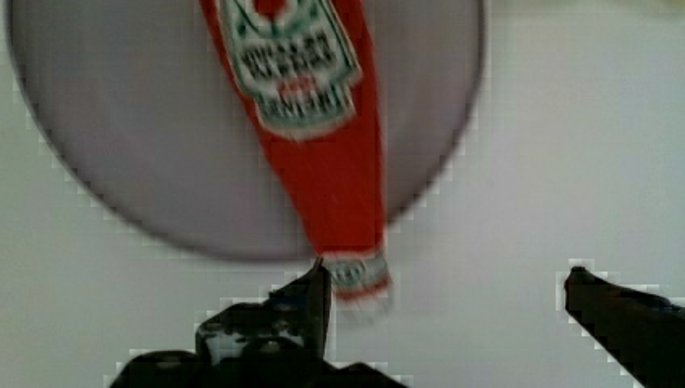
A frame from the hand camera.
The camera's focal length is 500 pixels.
Q: From where this photo was taken, how far away is point (47,293)? Use a full sentence.
A: Point (47,293) has a depth from the camera of 28.9 cm.
Q: Say which is nearer to the lens: point (170,290) or point (634,320). Use a full sentence.
A: When point (170,290) and point (634,320) are compared by distance to the camera, the closer is point (634,320).
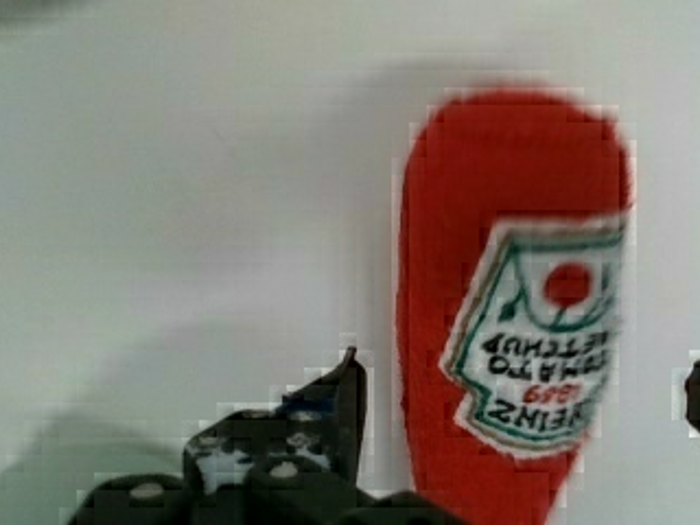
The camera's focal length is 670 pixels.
Q: From where this photo was taken, how far away is point (47,278)? Use a full sentence.
A: Point (47,278) has a depth from the camera of 21.5 cm.
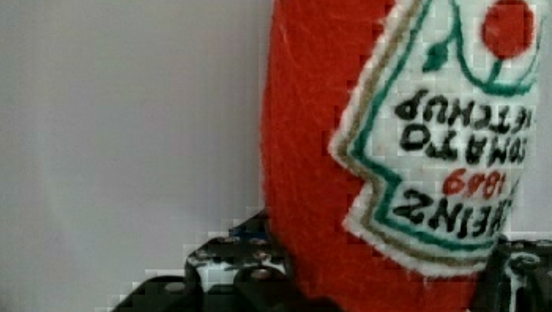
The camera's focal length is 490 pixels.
Q: From where this photo was taken, how far away is point (380,172)? Use a full sentence.
A: Point (380,172) has a depth from the camera of 11.7 cm.
